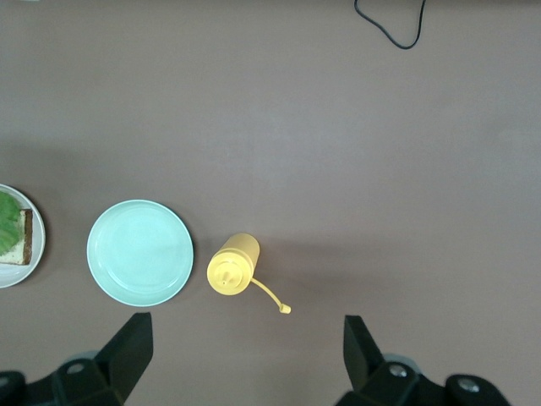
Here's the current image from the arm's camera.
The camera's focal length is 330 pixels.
- Please tell me the depth of the surface at 363,64 as seen from the camera. Use millimetres. Answer in JSON.
- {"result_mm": 588}
- distance camera the surface at 84,108
Use millimetres. Answer in JSON.
- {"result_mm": 608}
- How far away does the surface at 236,358 sit from the point where this was shot in millimetres? Answer in JSON.
- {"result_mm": 630}
- Could you check if the surface at 292,261 is closer to the camera than 300 mm? Answer in JSON.
- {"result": false}
- The surface at 363,64 from the surface at 62,189, distance in millimetres? Answer in JSON.
- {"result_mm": 609}
- Can you tell how far the surface at 62,189 is from the camera in millimetres? Answer in JSON.
- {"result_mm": 620}
- Estimate the camera's range to the surface at 368,180. Use millimetres. Answer in JSON.
- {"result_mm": 599}
- Not the pixel distance, the real one: how far is the surface at 84,108 from the surface at 236,358 in millimetres? Answer in JSON.
- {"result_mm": 555}
